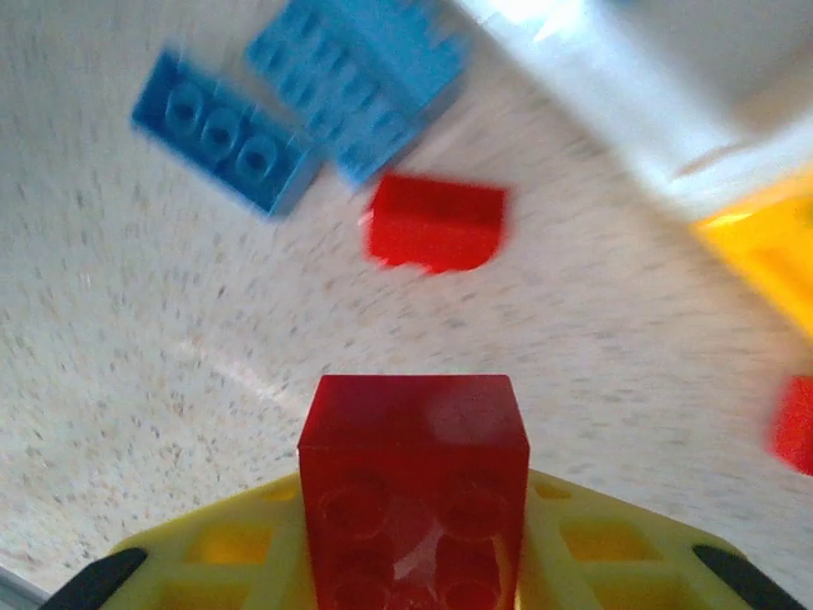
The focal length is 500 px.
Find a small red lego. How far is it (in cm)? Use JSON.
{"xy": [792, 441], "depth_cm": 17.9}
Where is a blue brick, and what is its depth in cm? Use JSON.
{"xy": [187, 108], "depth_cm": 17.8}
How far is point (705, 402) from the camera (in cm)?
19.6
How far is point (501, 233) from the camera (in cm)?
15.9
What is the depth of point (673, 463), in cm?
20.2
